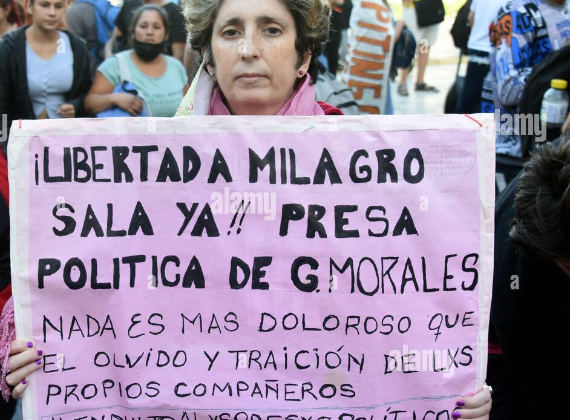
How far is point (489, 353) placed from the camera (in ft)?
9.13

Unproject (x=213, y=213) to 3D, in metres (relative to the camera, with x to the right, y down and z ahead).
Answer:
(-0.19, 0.01, 2.08)

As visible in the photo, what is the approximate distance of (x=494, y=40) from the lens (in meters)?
4.71

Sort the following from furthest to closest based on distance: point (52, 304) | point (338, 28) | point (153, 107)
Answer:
1. point (338, 28)
2. point (153, 107)
3. point (52, 304)

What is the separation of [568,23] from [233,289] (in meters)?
3.28

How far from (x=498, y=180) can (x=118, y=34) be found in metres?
4.26

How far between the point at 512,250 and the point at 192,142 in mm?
986

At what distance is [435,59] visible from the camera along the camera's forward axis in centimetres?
1324

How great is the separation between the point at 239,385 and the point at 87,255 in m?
0.53

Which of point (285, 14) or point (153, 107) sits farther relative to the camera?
point (153, 107)

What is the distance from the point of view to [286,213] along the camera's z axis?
2.08 meters

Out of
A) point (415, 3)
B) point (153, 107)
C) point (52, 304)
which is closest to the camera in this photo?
point (52, 304)

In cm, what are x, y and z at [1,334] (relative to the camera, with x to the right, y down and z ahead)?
(-78, 34, 214)

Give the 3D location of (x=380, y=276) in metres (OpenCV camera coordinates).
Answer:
(0.25, 0.17, 2.09)

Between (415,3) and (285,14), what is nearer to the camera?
(285,14)

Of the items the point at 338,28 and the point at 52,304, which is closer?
the point at 52,304

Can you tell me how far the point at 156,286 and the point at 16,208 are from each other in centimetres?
42

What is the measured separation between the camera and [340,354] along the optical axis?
209 centimetres

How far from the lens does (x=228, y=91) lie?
2.22m

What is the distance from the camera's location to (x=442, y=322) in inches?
82.6

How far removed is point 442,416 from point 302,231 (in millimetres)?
610

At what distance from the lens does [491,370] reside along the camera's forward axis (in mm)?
2787

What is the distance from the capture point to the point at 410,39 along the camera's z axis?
9842mm
